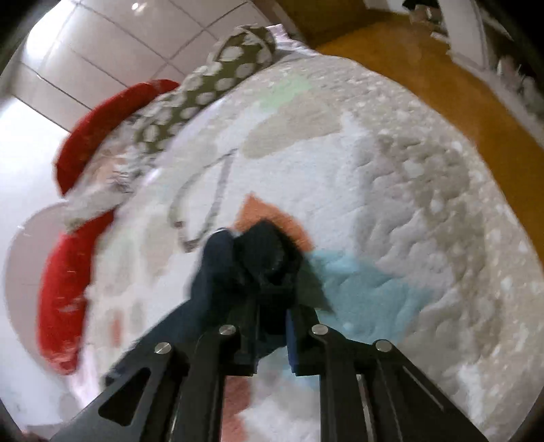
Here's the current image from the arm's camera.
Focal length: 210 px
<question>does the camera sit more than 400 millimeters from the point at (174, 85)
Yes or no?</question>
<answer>yes</answer>
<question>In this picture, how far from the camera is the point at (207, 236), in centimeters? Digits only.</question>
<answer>20.2</answer>
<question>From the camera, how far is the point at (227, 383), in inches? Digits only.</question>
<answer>5.2</answer>
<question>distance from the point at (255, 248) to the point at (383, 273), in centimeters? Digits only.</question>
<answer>7.4</answer>
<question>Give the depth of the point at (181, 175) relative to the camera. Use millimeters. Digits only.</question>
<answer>307</answer>
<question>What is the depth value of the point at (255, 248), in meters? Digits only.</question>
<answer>0.120</answer>
